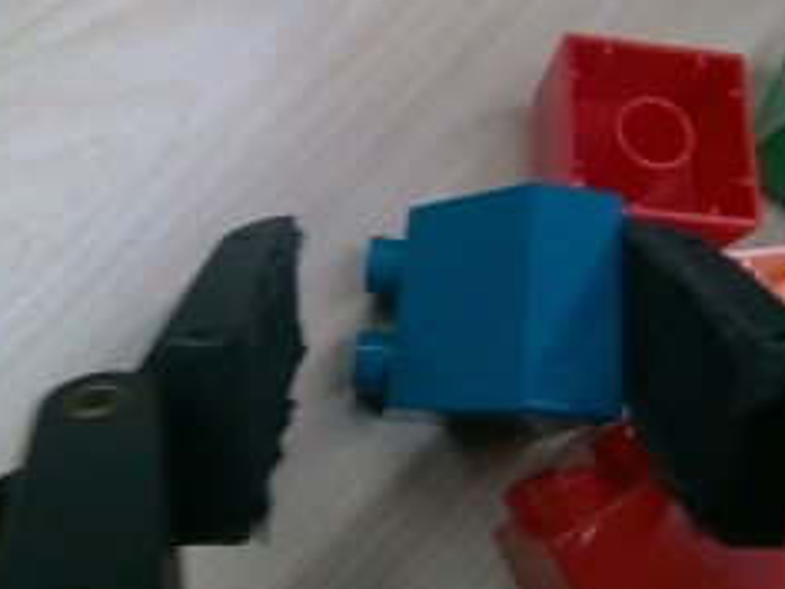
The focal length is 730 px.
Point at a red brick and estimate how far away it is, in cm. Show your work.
Location: (656, 131)
Edges: (534, 124), (752, 152)
Apparent span = √((752 − 534)² + (152 − 124)²) = 220 px
Physical span ≈ 3.7 cm
Depth = focal length × physical span ÷ apparent span = 730 × 3.7 ÷ 220 = 12.3 cm
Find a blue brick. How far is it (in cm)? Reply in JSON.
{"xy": [507, 304], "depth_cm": 8.7}
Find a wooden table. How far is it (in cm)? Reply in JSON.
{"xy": [24, 41], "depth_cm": 13.7}
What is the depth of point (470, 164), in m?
0.137
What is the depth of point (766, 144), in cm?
12.7
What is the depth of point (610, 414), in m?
0.084
